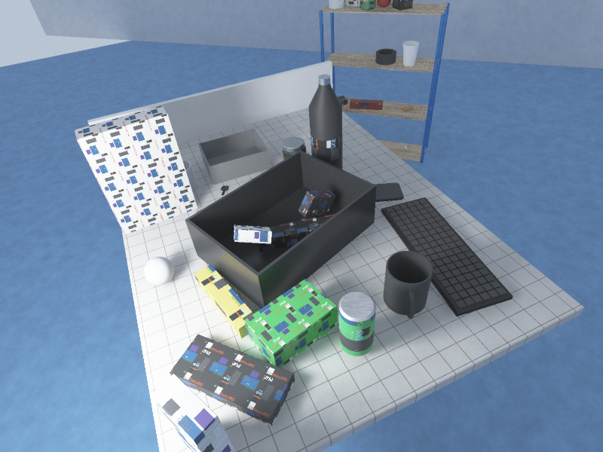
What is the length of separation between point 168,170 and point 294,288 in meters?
0.477

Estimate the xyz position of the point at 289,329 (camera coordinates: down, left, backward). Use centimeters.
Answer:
(19.5, 2.2, -75.9)

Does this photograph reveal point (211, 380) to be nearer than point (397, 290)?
Yes

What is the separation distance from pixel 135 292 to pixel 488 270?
0.803 metres

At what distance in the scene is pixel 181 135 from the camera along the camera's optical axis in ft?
4.680

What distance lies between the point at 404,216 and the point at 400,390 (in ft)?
1.502

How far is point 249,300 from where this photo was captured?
89.6 cm

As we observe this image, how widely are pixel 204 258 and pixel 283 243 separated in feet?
0.637

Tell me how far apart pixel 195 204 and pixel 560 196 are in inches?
73.04

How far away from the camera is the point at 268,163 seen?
4.148 feet

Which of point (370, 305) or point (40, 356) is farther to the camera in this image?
point (40, 356)

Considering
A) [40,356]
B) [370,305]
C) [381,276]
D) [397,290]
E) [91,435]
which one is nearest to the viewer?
[370,305]

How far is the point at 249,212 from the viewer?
1072 mm

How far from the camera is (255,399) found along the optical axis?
27.62 inches

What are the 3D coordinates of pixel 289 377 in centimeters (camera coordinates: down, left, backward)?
(27.2, 2.2, -72.8)

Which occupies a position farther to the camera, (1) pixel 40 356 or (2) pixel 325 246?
(1) pixel 40 356

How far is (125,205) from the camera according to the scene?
1044 millimetres

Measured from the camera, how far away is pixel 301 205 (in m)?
1.034

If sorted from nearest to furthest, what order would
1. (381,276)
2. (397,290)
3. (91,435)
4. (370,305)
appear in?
(370,305) → (397,290) → (381,276) → (91,435)

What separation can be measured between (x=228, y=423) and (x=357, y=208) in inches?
20.89

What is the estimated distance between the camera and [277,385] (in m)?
0.718

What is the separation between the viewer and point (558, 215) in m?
1.956

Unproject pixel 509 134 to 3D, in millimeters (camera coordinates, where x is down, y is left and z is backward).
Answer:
(-572, -1302, -2524)
